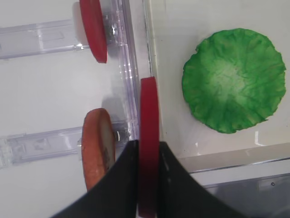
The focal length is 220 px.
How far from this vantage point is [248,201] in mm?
310

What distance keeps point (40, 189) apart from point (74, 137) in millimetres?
84

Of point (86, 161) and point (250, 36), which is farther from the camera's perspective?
point (250, 36)

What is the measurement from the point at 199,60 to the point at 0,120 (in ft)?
0.816

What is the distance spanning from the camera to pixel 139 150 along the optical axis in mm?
97

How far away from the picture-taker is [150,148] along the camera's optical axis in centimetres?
9.6

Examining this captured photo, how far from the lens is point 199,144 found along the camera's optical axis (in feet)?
0.963

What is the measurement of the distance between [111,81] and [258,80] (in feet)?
0.571

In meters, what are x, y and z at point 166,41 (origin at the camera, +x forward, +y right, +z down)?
(0.268, 0.026, -0.070)

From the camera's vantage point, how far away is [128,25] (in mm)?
261

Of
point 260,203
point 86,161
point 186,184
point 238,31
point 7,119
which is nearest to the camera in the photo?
point 186,184

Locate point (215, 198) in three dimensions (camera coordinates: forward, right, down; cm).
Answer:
(6.9, 2.1, 3.0)

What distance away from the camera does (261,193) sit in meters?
0.308

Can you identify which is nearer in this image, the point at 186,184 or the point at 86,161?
the point at 186,184

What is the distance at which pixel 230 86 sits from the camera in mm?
262

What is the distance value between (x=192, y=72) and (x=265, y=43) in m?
0.086

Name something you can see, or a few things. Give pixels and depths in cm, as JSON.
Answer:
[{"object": "red tomato slice", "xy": [148, 145], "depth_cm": 9.6}]

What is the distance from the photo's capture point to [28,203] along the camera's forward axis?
0.293 m
